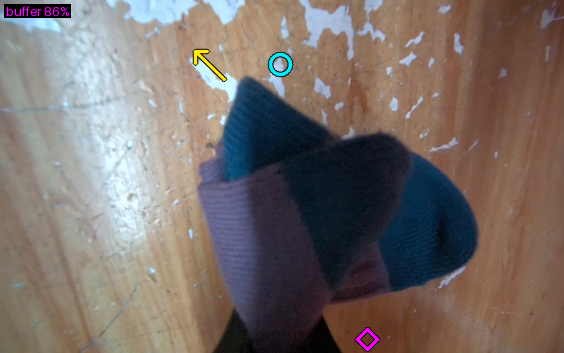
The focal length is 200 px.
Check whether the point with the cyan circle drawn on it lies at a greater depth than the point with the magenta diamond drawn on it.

No

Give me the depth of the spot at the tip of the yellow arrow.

About 3.0 in.

